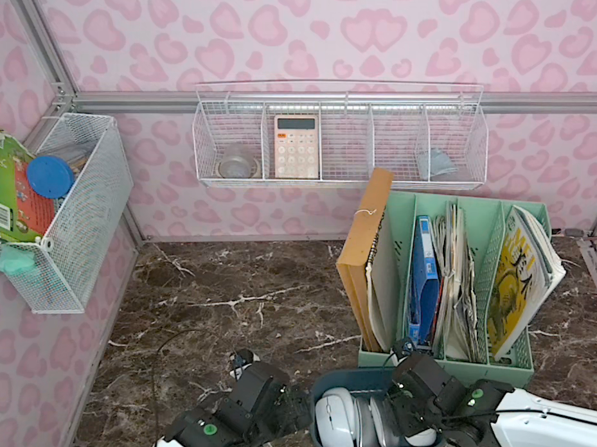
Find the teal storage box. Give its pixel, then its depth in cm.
(355, 378), 95.1 cm
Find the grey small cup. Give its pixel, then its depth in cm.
(436, 162), 102.8 cm
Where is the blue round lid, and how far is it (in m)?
(49, 176), 0.761 m
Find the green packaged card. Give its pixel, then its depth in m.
(10, 208), 0.707 m
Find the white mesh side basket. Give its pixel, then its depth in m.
(56, 271), 0.737 m
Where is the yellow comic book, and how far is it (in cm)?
(533, 264), 84.4 cm
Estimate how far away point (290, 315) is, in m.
1.083
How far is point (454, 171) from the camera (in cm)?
100.3
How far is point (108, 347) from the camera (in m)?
1.037
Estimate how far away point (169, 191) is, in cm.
116.4
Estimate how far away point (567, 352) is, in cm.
101.4
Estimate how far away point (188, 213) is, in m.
1.216
